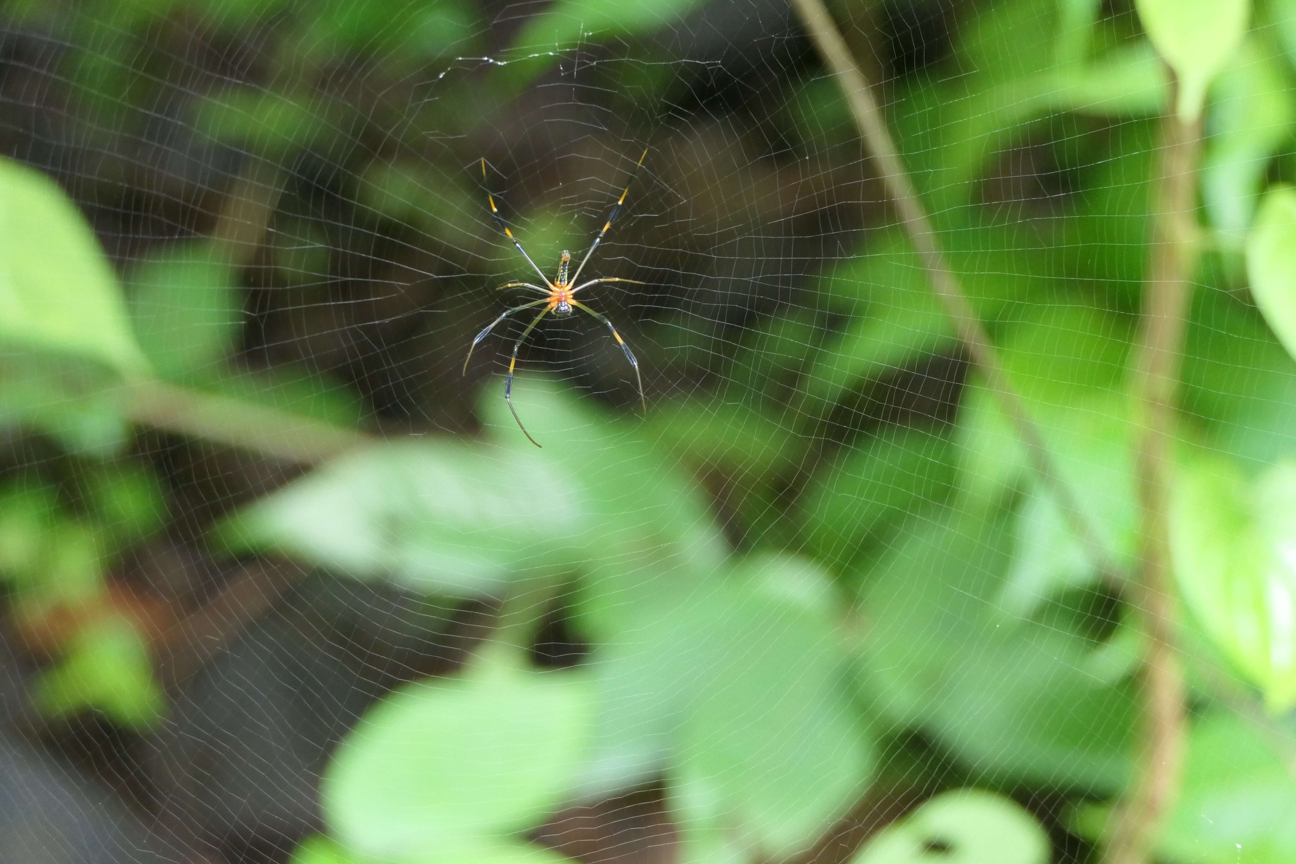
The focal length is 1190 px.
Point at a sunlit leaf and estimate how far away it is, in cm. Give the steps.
Location: (424, 517)
Opposite edges: (224, 530), (587, 515)
Apparent span = √((587 − 224)² + (530 − 515)²) = 363 px
Physical span ≈ 16.0 cm
Distance = focal length × physical span ÷ apparent span = 1190 × 16.0 ÷ 363 = 52.5 cm
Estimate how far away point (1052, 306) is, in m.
0.464
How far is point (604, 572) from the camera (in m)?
0.515
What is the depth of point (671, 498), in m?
0.530
